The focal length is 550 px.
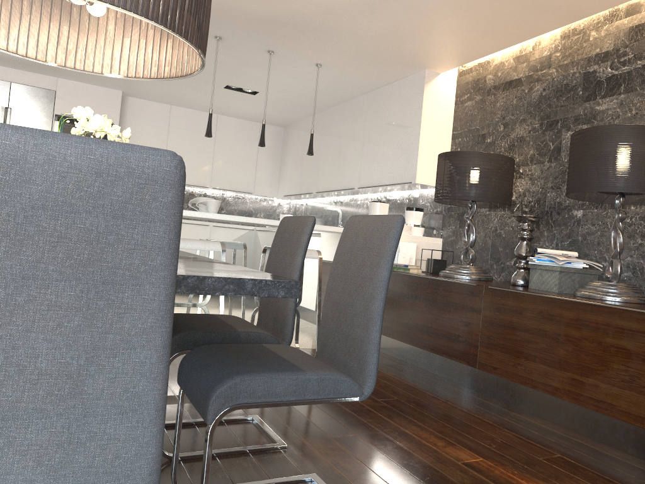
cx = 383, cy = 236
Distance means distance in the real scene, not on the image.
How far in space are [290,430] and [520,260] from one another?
1.99 m

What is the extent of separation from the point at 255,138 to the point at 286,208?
3.96 feet

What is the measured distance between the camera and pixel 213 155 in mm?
7658

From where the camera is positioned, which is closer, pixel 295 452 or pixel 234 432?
pixel 295 452

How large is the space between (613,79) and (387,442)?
274cm

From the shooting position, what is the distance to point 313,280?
583cm

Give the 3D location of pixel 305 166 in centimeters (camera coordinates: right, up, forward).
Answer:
(-103, 93, 729)

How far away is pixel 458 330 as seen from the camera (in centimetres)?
370

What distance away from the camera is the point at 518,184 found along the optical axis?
4.33m

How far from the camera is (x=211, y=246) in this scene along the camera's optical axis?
3.66 m

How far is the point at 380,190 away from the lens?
587cm

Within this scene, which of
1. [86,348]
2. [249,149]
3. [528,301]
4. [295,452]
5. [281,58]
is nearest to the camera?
[86,348]

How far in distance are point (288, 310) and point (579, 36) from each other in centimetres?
299

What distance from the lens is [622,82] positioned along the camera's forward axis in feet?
11.8

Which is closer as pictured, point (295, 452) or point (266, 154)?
point (295, 452)

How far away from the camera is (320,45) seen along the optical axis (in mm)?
4643

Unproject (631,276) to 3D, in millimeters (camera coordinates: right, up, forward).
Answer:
(1528, -245, 3414)

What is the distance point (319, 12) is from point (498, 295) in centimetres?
236

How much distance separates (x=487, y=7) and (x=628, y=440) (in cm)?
272

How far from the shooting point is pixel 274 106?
689 centimetres

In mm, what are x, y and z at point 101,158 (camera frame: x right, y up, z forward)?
(-381, 105, 749)

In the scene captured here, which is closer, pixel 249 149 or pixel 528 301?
pixel 528 301

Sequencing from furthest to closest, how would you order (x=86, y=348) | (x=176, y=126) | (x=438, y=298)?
(x=176, y=126) → (x=438, y=298) → (x=86, y=348)
